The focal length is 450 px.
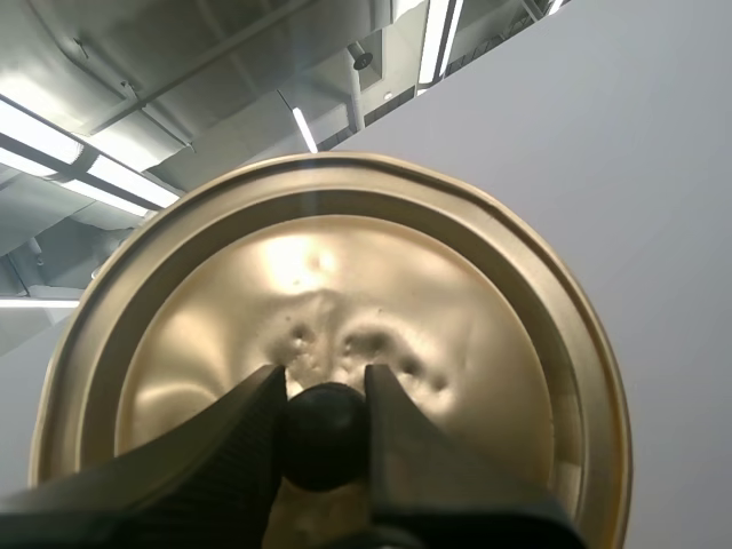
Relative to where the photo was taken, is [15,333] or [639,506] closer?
[639,506]

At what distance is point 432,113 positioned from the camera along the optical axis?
0.406m

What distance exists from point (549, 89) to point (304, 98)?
146.3cm

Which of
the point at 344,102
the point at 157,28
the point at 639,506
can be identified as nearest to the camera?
the point at 639,506

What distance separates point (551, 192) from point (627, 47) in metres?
0.159

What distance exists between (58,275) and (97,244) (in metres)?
0.209

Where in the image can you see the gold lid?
[331, 332]

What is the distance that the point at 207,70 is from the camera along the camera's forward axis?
4.352 ft

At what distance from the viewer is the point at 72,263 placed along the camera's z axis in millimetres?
1936

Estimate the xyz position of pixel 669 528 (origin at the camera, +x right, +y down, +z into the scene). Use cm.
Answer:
(22.7, 19.7, 33.9)

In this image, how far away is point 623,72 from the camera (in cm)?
40.0

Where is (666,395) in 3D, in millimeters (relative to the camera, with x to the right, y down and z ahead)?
(227, 95, 343)

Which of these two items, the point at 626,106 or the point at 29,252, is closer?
the point at 626,106

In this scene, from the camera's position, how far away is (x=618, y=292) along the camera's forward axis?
0.365m

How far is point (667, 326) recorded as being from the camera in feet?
1.149

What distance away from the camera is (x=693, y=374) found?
0.343m

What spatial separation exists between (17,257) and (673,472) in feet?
7.782

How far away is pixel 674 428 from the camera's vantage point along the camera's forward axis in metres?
0.341
